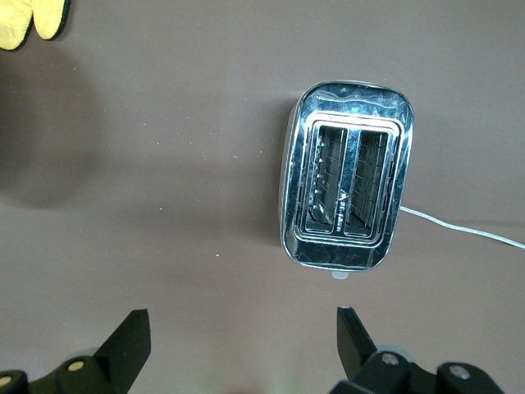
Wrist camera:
Input: In the wrist camera image, what side-to-side and up-down translation aligns the tool tip with the toaster @ (x=349, y=197)?
Output: Right 123 millimetres, up 32 millimetres.
Input: How far ahead, along the approach direction, is the toaster @ (x=349, y=197) from the gripper fingers?
Output: Roughly 253 millimetres.
